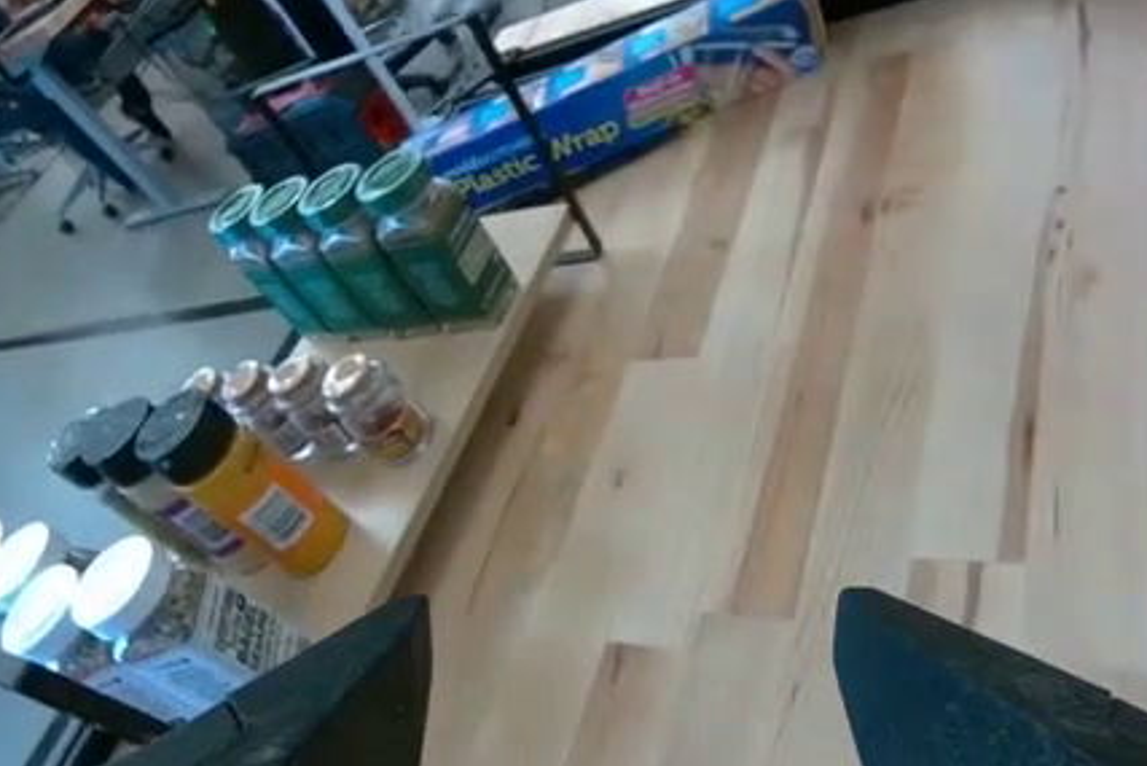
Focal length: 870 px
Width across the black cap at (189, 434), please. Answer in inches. Roughly 1.6 inches.
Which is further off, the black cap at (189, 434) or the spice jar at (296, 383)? The spice jar.
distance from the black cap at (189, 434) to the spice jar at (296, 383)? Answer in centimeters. The distance is about 9.5 centimeters.
